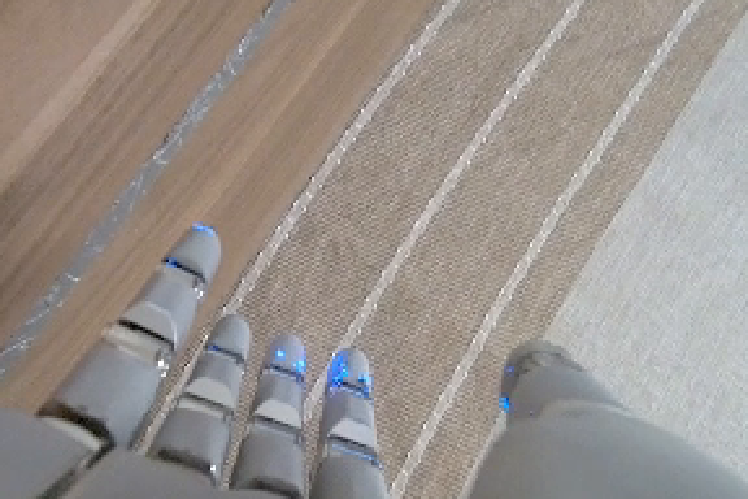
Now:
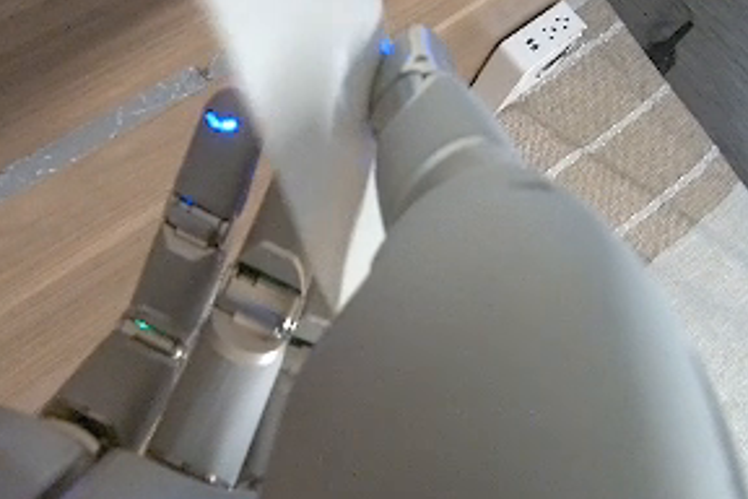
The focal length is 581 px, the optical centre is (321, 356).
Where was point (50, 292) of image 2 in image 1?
[297, 99]
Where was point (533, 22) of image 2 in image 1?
out of view
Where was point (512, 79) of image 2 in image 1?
out of view
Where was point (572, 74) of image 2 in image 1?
out of view
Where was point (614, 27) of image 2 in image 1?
out of view
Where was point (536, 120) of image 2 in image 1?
out of view
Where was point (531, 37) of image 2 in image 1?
out of view
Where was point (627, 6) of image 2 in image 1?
out of view
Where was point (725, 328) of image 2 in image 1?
out of view
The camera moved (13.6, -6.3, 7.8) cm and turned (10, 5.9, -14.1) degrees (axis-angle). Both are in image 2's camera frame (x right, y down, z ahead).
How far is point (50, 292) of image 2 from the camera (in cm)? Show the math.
Same point in image 1: (297, 99)
Lens distortion: small, but non-square pixels can throw off triangulation
Estimated depth ~ 35.1 cm
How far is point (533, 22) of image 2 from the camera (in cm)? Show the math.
Same point in image 1: out of view, so can't triangulate
Estimated depth ~ 68.6 cm
